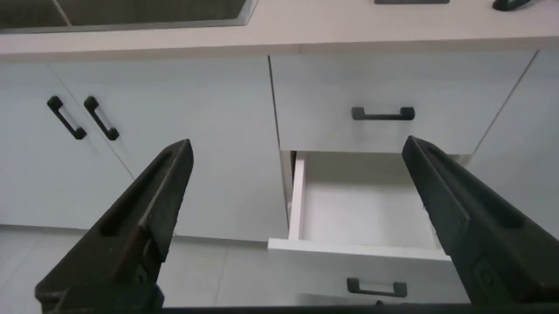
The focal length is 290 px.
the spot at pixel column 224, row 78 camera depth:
47 cm
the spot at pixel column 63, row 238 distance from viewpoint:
108 cm
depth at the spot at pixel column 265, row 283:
92 cm
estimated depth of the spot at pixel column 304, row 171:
61 cm
